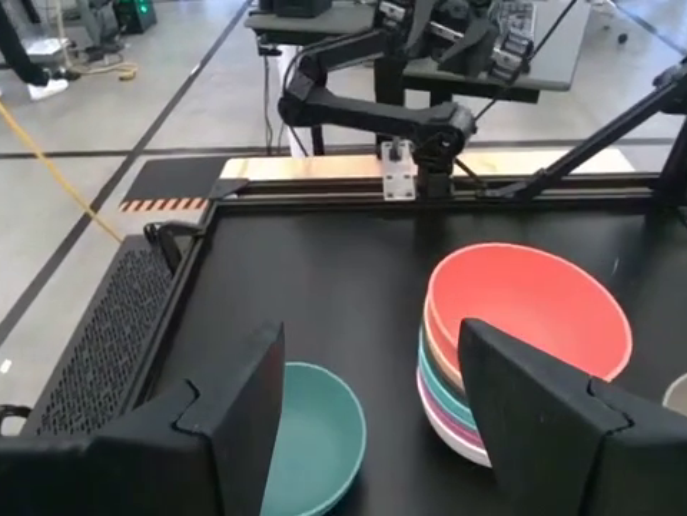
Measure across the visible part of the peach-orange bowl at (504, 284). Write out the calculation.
Actual span ~ 15.2 cm
Edges: (424, 315), (621, 310)
Span in the image = sqrt((621 - 424)**2 + (315 - 310)**2) = 197 px
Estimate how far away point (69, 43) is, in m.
4.363
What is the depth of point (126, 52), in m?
4.304
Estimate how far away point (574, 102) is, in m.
2.942
